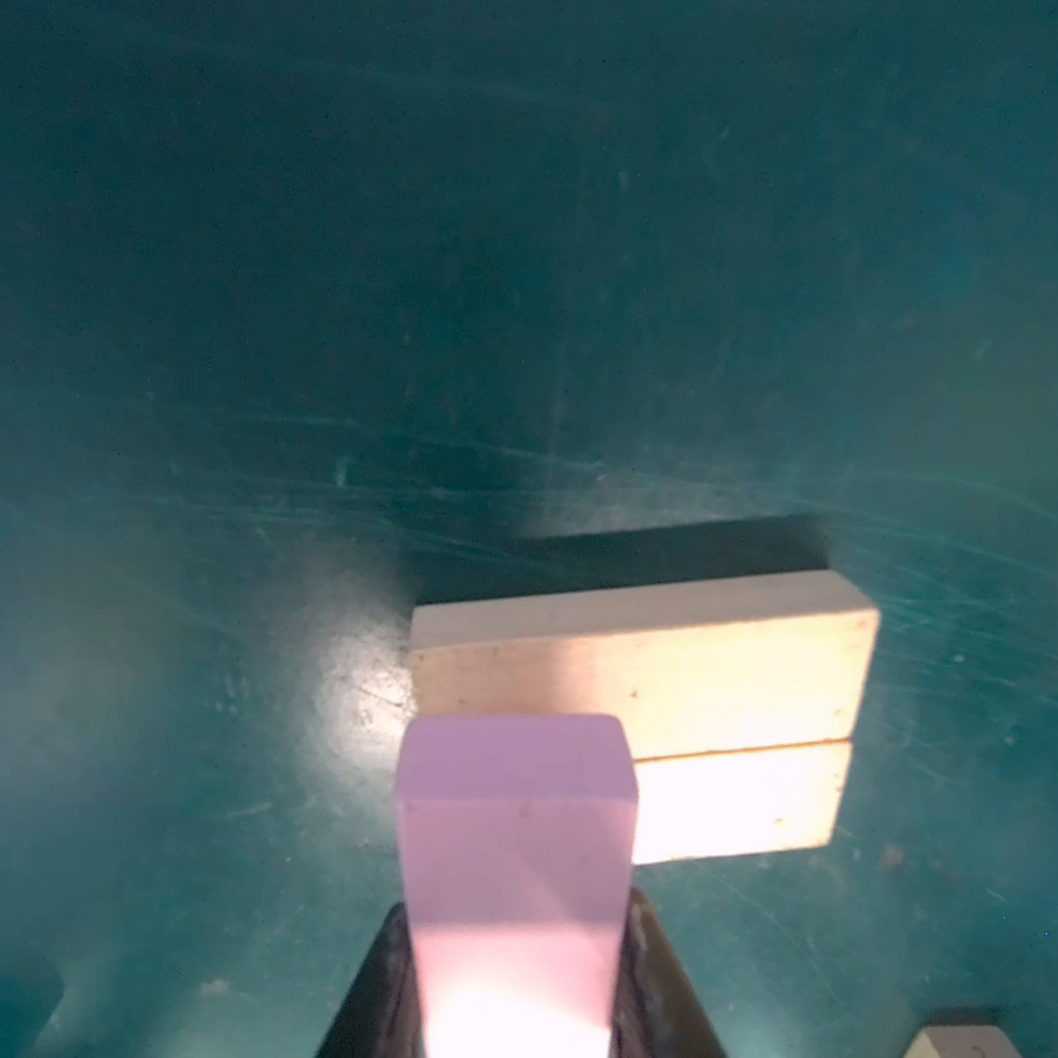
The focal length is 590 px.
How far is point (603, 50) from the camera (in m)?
0.08
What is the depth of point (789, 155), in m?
0.08
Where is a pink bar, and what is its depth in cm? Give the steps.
Pixel: (515, 791)
Endpoints: (404, 886), (629, 886)
Size in pixels = 629 - 404 = 225 px
Physical size ≈ 2.9 cm
Distance = focal length * physical size / size in pixels = 590 * 2.9 / 225 = 7.6 cm
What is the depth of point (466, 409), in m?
0.09
